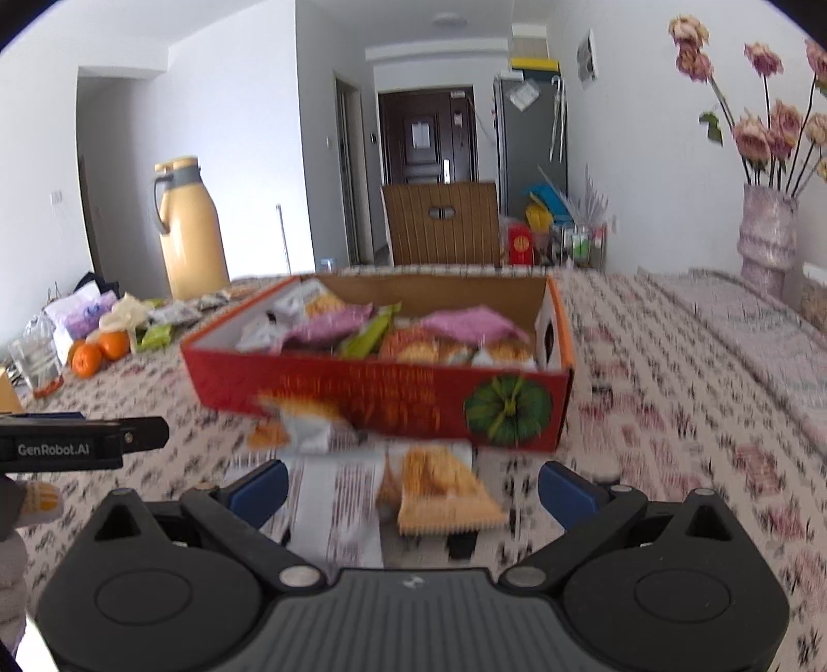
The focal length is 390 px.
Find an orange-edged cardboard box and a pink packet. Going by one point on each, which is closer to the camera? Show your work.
Orange-edged cardboard box: at (486, 407), depth ≈ 24.5 cm
Pink packet: at (325, 330), depth ≈ 28.4 cm
Comparison: 24.5 < 28.4
Answer: orange-edged cardboard box
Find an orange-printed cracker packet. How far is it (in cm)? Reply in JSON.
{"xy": [443, 498], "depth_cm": 20.2}
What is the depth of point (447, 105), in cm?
381.5
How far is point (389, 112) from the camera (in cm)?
394.7
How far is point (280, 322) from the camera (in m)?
0.37
